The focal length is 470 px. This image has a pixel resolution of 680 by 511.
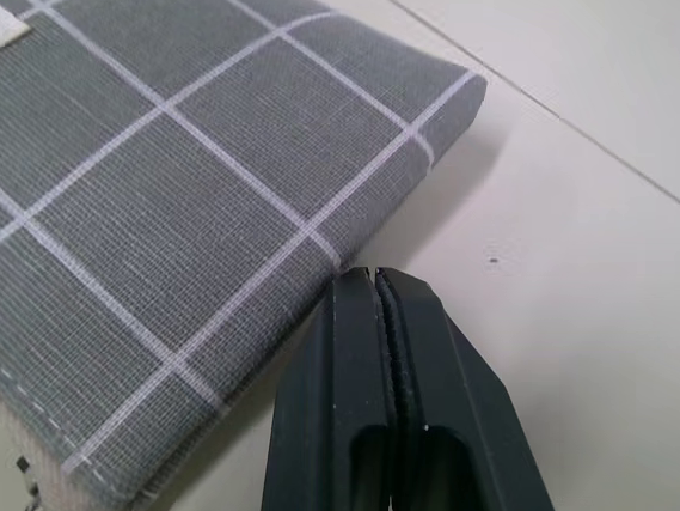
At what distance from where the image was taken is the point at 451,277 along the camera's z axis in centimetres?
12.5

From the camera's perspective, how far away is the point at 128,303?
0.081m

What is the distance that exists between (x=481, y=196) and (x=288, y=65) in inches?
2.72

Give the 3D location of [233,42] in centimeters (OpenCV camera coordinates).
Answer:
(-2.6, -5.1, 11.2)

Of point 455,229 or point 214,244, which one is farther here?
point 455,229

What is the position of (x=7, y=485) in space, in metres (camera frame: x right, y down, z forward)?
(-0.060, 0.041, 0.081)

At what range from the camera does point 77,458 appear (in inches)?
2.77

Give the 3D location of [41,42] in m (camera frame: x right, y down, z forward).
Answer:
(-0.068, -0.049, 0.105)

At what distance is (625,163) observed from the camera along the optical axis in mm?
164

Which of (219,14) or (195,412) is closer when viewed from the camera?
(195,412)

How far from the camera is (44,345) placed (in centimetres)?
7.6

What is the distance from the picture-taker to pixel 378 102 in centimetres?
10.8

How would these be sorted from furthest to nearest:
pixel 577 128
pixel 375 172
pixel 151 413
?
pixel 577 128 → pixel 375 172 → pixel 151 413

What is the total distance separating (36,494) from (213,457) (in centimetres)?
3.1

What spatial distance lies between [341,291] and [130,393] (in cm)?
3.8

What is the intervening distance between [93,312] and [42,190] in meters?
0.028

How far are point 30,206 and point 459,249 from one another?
0.102 meters

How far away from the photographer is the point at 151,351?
0.077 m

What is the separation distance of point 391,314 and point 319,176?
3.6cm

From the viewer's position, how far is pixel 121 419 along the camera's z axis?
0.073 metres

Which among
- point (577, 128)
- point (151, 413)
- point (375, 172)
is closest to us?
point (151, 413)

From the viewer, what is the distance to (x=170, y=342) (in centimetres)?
7.8

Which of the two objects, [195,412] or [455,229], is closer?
[195,412]
